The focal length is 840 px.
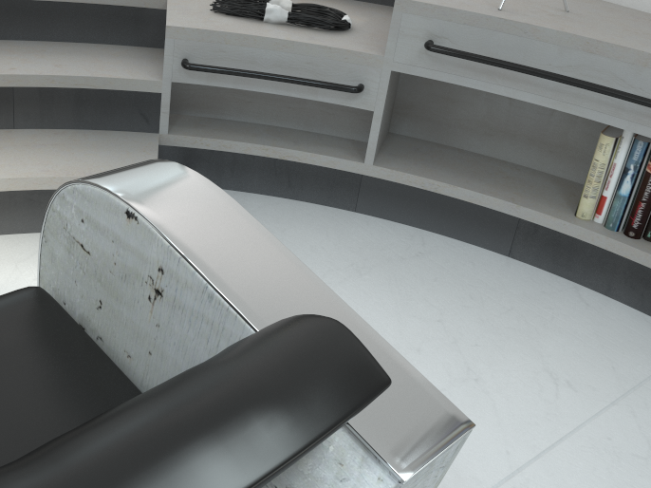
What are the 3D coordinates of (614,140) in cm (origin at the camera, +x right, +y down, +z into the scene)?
(80, -29, 241)

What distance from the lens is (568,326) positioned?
232 centimetres

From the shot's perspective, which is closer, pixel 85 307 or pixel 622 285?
pixel 85 307

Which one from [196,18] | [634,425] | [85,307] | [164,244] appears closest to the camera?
[164,244]

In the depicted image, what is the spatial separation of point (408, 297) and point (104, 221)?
1.27 m

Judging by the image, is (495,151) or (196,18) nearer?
(196,18)

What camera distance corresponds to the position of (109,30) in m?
2.78

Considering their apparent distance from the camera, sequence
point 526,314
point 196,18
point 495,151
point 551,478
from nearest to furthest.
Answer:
point 551,478, point 526,314, point 196,18, point 495,151

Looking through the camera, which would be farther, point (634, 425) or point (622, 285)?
point (622, 285)

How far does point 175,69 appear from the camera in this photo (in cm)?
254

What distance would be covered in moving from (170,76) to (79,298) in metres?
1.38

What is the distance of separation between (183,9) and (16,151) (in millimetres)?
714

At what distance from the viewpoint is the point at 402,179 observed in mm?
2656

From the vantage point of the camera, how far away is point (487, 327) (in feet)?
7.40

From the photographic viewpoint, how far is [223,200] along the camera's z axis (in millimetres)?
1209

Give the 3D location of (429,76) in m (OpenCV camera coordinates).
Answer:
(0.30, -0.49, 2.49)

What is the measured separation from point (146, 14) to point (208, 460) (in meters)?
2.36

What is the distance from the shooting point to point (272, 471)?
0.70 meters

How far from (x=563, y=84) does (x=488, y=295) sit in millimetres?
618

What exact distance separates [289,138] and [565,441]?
133cm

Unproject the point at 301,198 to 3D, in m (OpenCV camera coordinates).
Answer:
(-0.08, -0.15, 2.75)

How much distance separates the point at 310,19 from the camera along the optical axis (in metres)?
2.65

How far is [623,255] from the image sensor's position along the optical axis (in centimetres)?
244
